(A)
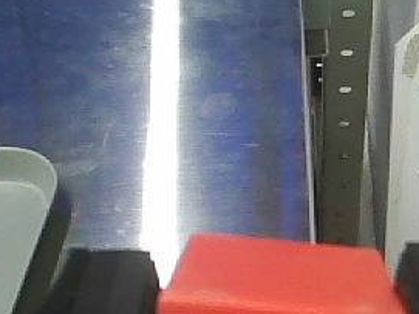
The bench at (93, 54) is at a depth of 0.515 m.
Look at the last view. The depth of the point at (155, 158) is 0.433 m.
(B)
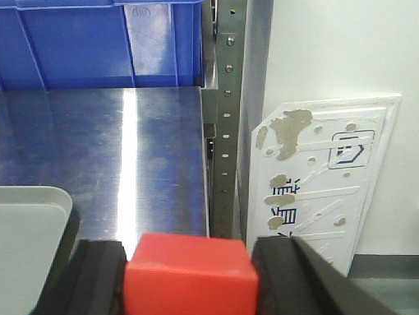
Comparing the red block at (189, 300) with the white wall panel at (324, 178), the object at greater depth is the white wall panel.
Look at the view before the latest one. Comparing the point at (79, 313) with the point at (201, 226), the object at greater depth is the point at (201, 226).
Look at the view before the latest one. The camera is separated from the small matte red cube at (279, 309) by 0.096 m.
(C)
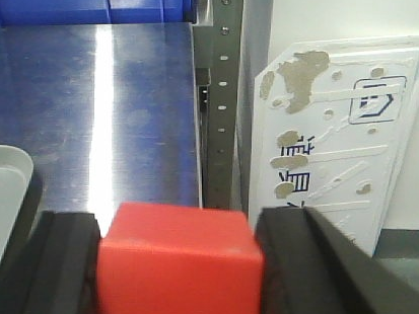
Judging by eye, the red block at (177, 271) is 0.099 m from the camera.
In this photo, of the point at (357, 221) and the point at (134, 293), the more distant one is the point at (357, 221).
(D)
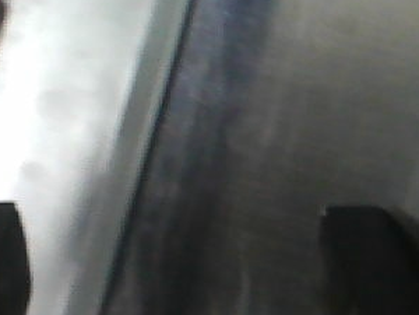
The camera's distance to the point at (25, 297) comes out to 0.119 m.
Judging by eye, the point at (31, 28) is 0.231 m from the camera.
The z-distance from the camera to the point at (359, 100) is 0.245 m.
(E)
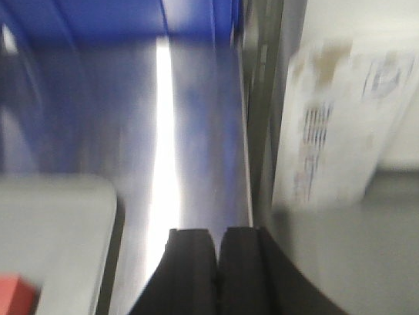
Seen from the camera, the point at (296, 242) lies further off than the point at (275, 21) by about 0.580 m.
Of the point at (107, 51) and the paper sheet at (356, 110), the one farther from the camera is the paper sheet at (356, 110).
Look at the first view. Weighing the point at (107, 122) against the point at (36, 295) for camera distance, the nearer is the point at (36, 295).
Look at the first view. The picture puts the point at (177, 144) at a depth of 0.439 m.
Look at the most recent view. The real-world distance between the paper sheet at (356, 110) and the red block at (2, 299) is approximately 0.851 m.
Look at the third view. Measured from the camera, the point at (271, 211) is 0.110 m away.
